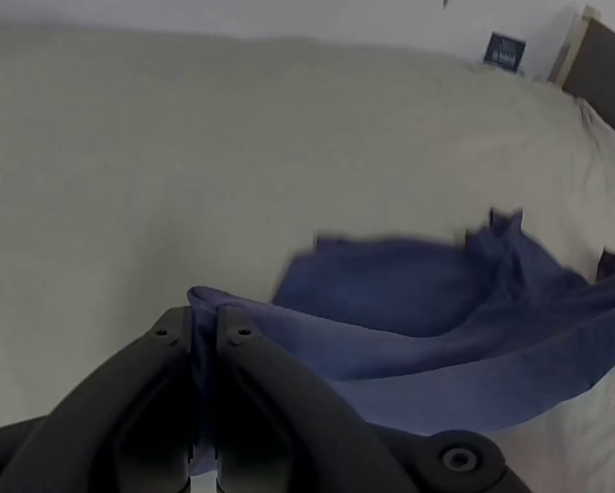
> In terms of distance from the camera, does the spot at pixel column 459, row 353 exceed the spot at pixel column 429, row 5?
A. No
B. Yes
A. No
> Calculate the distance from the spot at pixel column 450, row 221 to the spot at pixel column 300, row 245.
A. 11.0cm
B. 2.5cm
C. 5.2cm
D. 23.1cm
D. 23.1cm
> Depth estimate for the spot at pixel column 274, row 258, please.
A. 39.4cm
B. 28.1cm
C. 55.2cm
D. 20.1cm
A. 39.4cm
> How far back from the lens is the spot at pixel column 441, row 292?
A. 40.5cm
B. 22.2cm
A. 40.5cm
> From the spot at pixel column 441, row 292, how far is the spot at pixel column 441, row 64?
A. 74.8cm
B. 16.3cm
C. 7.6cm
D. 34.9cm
A. 74.8cm
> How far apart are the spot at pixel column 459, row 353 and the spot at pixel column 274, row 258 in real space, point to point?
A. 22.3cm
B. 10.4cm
A. 22.3cm
